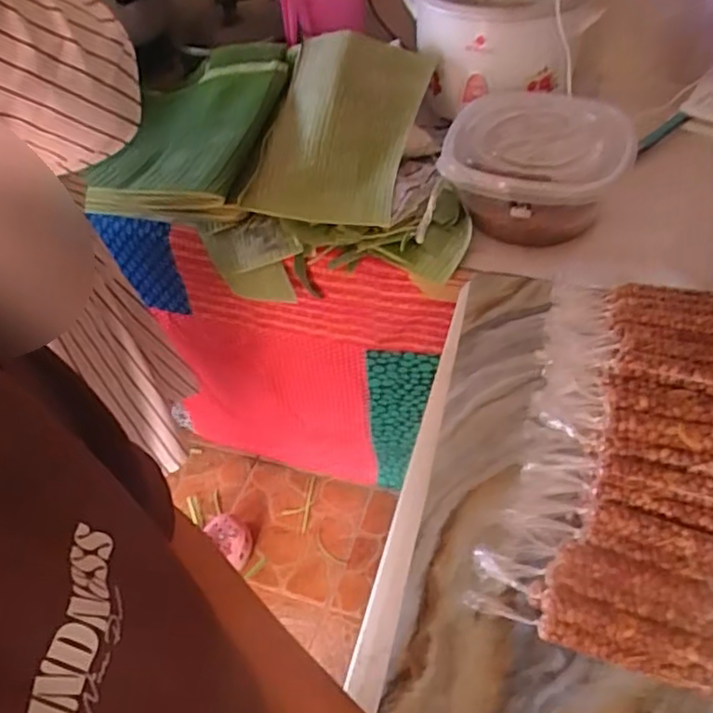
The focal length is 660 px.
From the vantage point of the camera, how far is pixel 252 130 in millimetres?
981

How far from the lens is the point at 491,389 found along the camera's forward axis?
75.7cm

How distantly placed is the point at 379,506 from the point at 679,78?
1.003 m

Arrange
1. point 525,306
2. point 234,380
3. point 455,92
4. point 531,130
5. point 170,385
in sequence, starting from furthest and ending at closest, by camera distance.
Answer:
point 234,380, point 455,92, point 170,385, point 531,130, point 525,306

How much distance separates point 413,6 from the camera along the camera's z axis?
3.584 ft

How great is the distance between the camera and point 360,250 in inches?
38.20

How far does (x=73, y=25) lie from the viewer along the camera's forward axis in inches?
21.86

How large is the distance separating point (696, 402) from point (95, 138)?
584 millimetres

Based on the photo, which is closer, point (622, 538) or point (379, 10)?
point (622, 538)

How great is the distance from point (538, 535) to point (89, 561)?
18.34 inches

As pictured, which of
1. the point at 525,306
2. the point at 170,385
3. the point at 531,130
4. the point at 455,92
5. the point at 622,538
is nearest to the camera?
the point at 622,538

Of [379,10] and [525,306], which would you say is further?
[379,10]

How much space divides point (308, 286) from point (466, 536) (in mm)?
530

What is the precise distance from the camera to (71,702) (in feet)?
0.571

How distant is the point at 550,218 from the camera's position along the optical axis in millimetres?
901

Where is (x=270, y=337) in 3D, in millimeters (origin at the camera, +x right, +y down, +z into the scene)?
(-155, -33, 1185)

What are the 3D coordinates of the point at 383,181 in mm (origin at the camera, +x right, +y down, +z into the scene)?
(39, -254, 964)

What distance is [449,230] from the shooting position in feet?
3.171

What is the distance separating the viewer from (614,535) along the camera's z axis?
557mm

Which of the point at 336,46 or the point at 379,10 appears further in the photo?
the point at 379,10

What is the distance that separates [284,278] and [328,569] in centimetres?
67.4

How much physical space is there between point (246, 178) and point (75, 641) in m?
0.861

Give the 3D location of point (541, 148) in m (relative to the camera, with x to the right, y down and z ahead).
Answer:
(0.260, -0.292, 0.930)
